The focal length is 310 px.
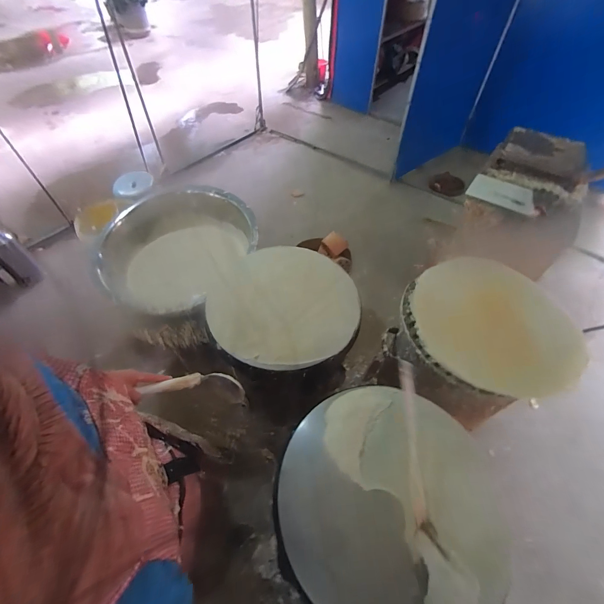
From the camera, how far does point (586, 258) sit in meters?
2.165

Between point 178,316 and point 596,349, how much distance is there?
2.195 metres

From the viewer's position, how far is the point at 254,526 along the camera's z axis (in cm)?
116.9

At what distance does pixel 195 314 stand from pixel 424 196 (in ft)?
6.618

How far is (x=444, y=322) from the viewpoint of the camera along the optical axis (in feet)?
3.247

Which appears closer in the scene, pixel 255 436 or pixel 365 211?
pixel 255 436

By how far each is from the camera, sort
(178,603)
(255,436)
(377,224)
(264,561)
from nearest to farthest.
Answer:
(178,603) < (264,561) < (255,436) < (377,224)

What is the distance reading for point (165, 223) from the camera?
4.272ft

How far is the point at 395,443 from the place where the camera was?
0.573 metres

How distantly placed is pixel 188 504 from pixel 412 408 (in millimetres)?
451

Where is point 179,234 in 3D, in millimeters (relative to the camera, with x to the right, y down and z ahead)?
(-513, -282, 1292)

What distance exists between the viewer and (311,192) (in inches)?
96.80

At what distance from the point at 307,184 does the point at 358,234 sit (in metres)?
0.706

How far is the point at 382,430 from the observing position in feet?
1.964

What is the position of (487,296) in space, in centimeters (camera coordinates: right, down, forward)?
(56.3, -1.6, 94.0)

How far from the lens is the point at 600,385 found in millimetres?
1644

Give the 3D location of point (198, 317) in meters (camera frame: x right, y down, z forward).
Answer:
(-0.343, 0.051, 1.028)

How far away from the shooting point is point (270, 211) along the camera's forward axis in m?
2.442

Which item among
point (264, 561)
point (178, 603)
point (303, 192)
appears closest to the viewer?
point (178, 603)

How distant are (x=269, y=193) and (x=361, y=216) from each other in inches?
31.60

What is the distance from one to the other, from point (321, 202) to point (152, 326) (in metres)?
1.743

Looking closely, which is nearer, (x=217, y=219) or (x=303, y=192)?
(x=217, y=219)

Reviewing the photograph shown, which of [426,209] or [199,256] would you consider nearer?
[199,256]
